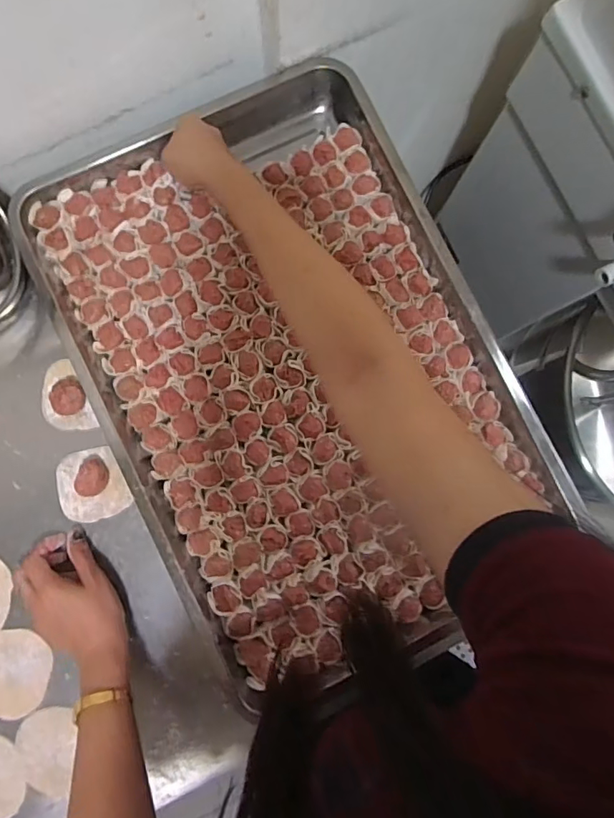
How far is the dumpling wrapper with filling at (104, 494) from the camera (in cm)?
52.1
